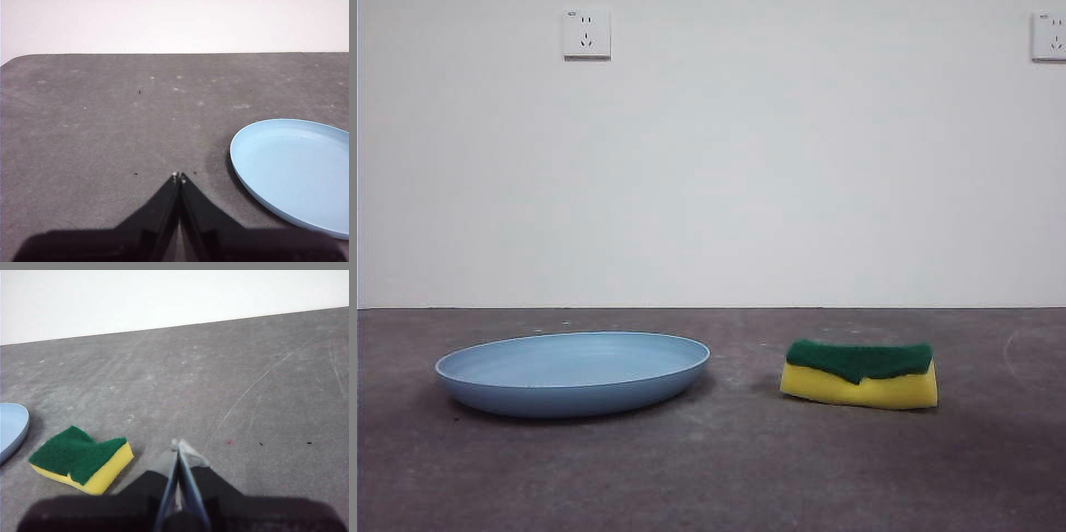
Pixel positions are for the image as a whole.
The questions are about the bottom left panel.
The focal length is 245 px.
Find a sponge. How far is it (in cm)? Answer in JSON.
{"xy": [81, 458], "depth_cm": 27.6}
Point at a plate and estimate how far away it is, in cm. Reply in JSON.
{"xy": [12, 428], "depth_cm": 40.4}
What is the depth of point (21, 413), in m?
0.41
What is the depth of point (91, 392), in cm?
48.4
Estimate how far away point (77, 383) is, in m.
0.53
